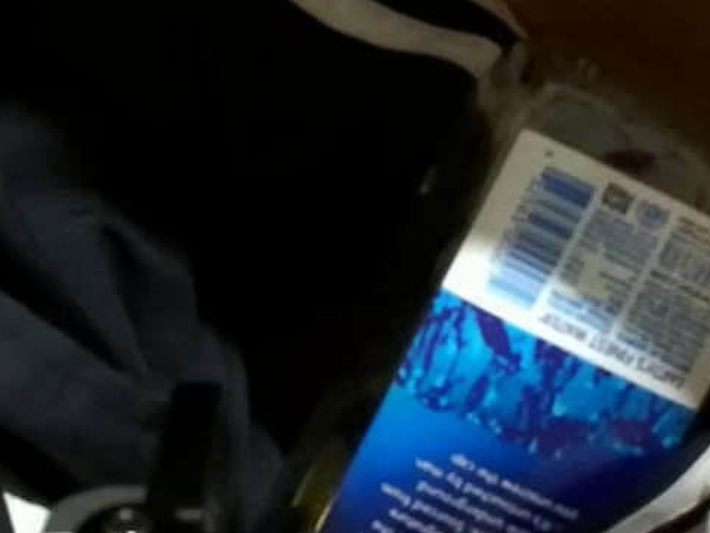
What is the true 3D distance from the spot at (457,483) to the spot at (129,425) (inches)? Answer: 2.2 inches
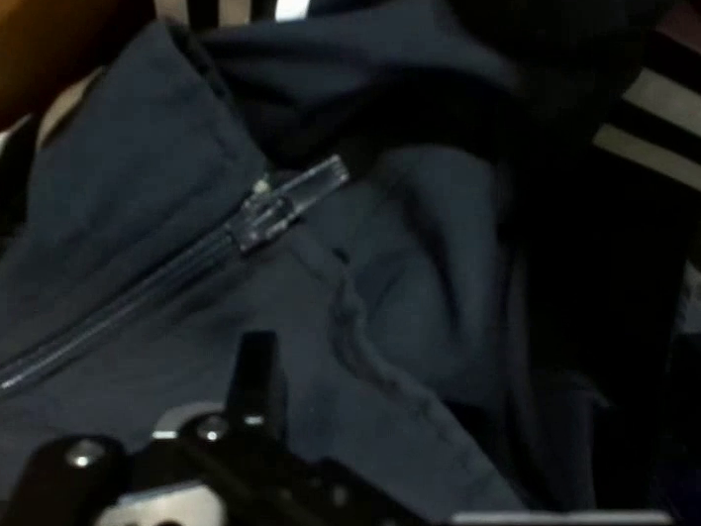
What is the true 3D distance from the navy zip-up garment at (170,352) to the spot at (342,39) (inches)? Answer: 3.2 inches
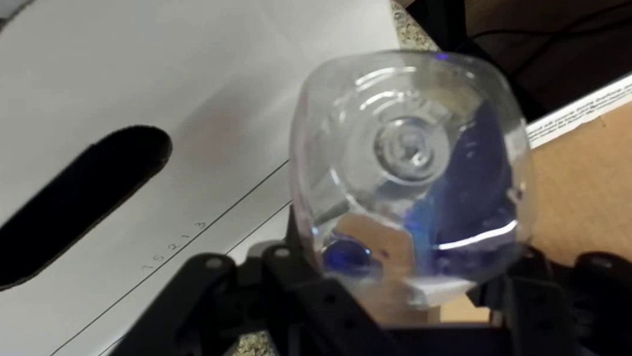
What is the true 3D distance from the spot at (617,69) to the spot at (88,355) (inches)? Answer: 52.2 inches
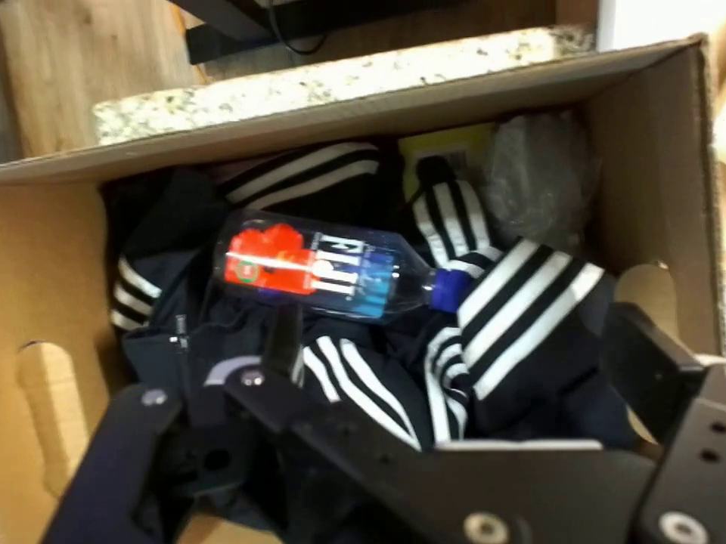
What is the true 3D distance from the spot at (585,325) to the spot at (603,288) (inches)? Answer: 0.9 inches
